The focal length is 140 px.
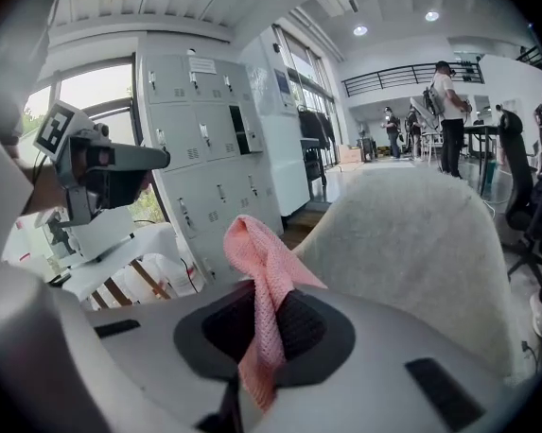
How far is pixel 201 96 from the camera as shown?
748 millimetres

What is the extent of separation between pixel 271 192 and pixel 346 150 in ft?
12.987

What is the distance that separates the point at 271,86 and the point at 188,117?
5.687 feet

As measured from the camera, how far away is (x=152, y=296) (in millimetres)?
744

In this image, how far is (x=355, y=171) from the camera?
2.775 metres

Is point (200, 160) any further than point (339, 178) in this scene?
No

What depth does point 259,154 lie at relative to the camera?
1177 millimetres

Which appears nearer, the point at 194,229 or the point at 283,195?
the point at 194,229

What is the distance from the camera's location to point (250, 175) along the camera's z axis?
1.133 m

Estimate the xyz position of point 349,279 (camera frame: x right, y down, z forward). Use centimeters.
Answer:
(15.8, 12.7, 25.5)

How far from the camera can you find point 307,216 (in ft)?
5.090

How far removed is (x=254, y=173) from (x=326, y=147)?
6.320 ft

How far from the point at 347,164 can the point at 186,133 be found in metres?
4.378

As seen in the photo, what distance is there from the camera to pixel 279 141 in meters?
1.266

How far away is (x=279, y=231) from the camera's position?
146.1 cm

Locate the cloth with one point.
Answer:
[266, 272]

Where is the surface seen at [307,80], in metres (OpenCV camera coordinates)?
(0.975, -3.492, 2.751)

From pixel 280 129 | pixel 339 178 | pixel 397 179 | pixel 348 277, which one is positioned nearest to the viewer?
pixel 397 179
